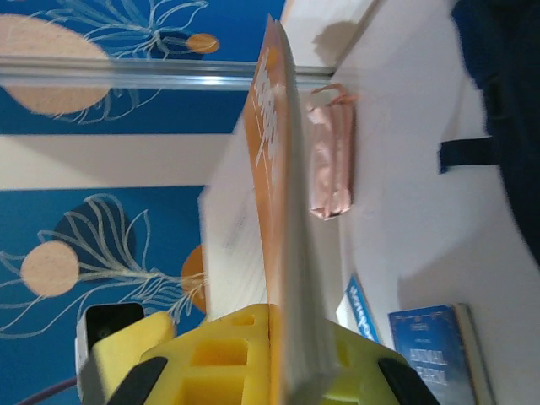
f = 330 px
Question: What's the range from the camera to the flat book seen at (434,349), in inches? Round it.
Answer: approximately 14 inches

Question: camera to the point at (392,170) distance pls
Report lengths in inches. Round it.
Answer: approximately 18 inches

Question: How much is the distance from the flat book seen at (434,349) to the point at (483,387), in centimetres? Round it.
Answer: approximately 6 centimetres

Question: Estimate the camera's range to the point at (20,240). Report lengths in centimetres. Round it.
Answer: approximately 62 centimetres

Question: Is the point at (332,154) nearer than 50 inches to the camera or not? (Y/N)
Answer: Y

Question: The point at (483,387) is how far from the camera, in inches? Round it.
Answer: approximately 12 inches

